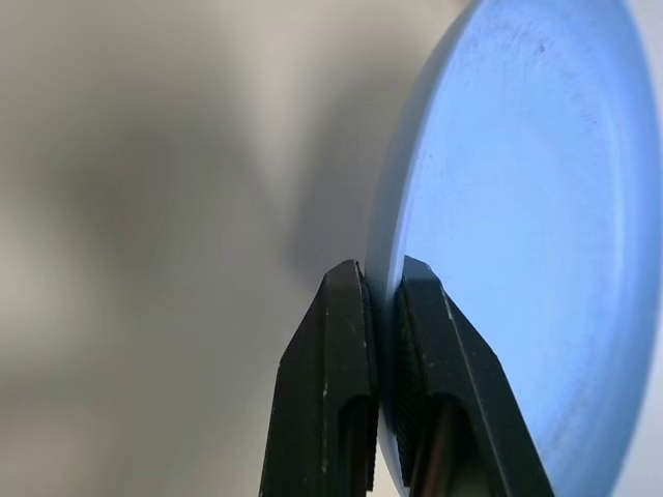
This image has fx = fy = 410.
(1) Which one is closer to the lens, the point at <420, 374> or the point at <236, 141>, in this image?
Solution: The point at <420, 374>.
(2) Please tell me the depth of the point at <249, 227> as seen from the camera. No need to be exact.
Solution: 0.14 m.
(3) the point at <550, 18> or the point at <386, 452> nearer to camera
Solution: The point at <386, 452>.
(4) Estimate depth: the point at <23, 281>. No need to be exact.
Solution: 0.09 m.
(5) Q: distance between the point at <550, 18> and the point at <420, 374>? No need to be exact.
Solution: 0.14 m.
(6) From this vantage point, how far off is the point at <397, 337>? No need to be exact.
Solution: 0.07 m.
